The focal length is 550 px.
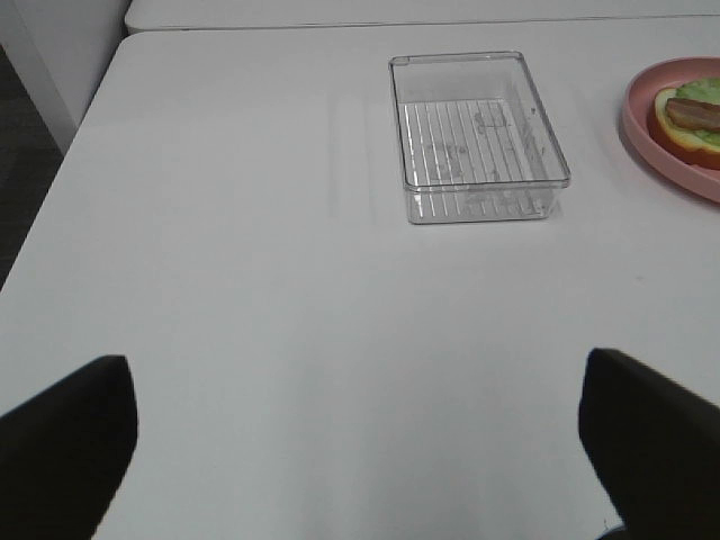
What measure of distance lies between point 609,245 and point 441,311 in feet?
0.514

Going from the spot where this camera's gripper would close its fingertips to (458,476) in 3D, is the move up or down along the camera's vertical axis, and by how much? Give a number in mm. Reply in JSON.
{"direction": "down", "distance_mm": 110}

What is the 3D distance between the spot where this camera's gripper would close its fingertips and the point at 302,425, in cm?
26.3

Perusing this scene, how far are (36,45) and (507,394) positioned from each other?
0.501 m

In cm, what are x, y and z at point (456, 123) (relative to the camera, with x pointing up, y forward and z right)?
(12.5, 56.7, 10.0)

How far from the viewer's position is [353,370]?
39.0 centimetres

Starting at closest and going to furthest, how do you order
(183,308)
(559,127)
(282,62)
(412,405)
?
(412,405), (183,308), (559,127), (282,62)

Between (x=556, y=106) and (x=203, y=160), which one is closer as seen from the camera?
(x=203, y=160)

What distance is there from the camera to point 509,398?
1.232 feet

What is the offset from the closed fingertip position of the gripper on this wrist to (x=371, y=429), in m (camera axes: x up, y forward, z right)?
(-0.088, 0.243, 0.009)

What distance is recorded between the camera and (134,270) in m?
0.452

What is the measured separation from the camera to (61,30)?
55.2 cm

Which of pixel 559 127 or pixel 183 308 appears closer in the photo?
pixel 183 308

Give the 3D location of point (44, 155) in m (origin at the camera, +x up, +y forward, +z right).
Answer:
(0.269, 1.682, -0.940)

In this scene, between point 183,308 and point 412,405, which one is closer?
point 412,405

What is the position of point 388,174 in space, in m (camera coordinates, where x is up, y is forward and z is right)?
(0.066, 0.521, 0.029)

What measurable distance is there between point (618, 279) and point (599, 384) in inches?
14.18

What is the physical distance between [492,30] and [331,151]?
0.941 feet

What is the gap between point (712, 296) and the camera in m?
0.427

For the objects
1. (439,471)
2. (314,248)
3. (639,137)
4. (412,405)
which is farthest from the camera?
(639,137)

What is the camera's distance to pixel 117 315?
0.424 metres

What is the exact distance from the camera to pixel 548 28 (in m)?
0.680

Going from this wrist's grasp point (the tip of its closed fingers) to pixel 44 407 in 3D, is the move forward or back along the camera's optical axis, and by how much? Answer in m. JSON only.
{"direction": "back", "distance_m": 0.028}

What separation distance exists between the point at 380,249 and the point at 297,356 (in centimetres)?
11.8

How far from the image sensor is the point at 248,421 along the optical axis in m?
0.369

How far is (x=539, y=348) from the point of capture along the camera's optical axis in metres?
0.400

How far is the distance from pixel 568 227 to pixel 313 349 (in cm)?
24.1
